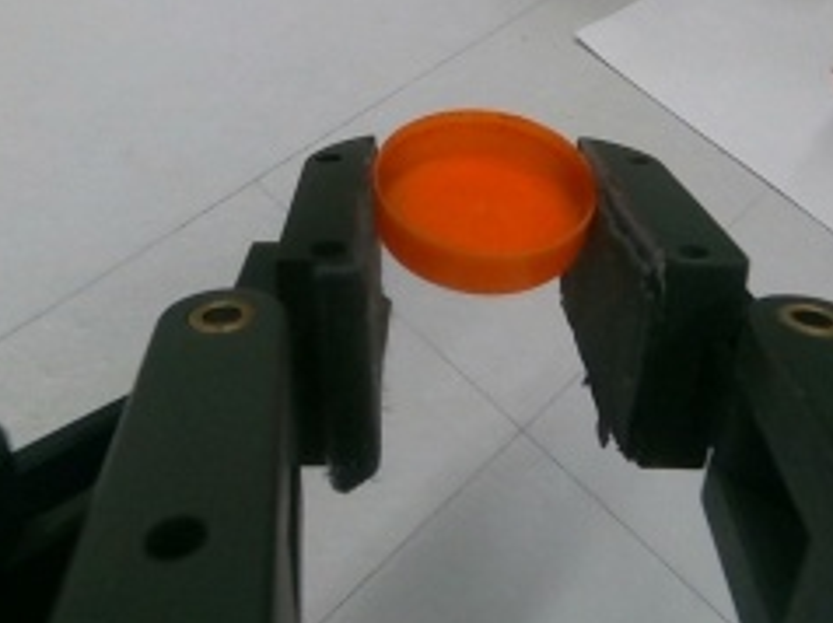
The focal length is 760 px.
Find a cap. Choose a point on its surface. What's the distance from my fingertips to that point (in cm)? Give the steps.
Where the fingertips would meet: pixel (457, 244), depth ≈ 10.8 cm
Cap: pixel (484, 201), depth ≈ 8.7 cm
Forward = object depth - fingertip depth = 8.7 - 10.8 = -2.1 cm
Right of the fingertips ≈ 0.2 cm
Down from the fingertips ≈ -0.4 cm
Distance = √(forward² + right² + down²) = √((-2.1)² + 0.2² + (-0.4)²) = 2.1 cm
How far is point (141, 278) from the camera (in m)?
0.176
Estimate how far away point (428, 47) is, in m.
0.226
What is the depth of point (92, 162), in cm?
19.6
